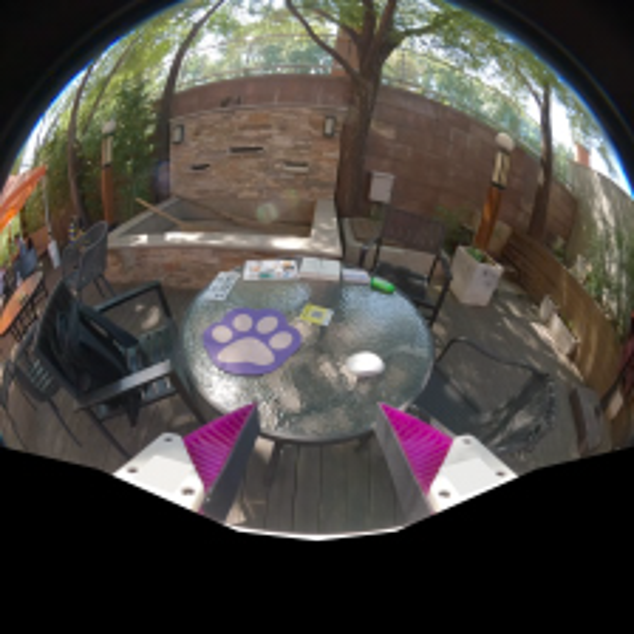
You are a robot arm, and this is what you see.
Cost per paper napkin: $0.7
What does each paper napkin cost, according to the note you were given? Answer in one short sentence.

Each paper napkin costs $0.7.

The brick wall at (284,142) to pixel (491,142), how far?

3.35 m.

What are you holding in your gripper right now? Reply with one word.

Nothing

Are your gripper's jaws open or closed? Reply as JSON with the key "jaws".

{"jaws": "open"}

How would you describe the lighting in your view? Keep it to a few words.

Daylight with dappled shade

